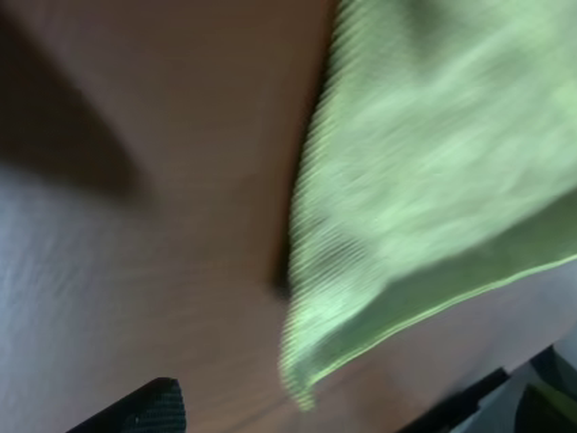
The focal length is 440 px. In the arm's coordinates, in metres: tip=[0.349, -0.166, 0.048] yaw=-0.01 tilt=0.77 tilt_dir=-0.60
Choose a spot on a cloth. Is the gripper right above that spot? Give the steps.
Cloth: pixel (494, 97)
Going straight down, the gripper lands at: (208, 236)
Error right in the picture ≈ 0.115 m
Error up in the picture ≈ 0.006 m
Picture right, in the arm's axes = (cos(yaw), sin(yaw)) = (cos(-0.01), sin(-0.01)) = (1.000, -0.010)
Picture up, in the arm's axes = (-sin(yaw), cos(yaw)) = (0.010, 1.000)
Move = error right * picture right + error up * picture up = 0.115 * (1.000, -0.010) + 0.006 * (0.010, 1.000) = (0.115, 0.005) m
New position = tip + move = (0.349, -0.166) + (0.115, 0.005) = (0.464, -0.161) m
Distance to move = sqrt(0.115^2 + 0.005^2) = 0.115 m
Lined up (within 0.02 m)? 0.115 >= 0.02, so no
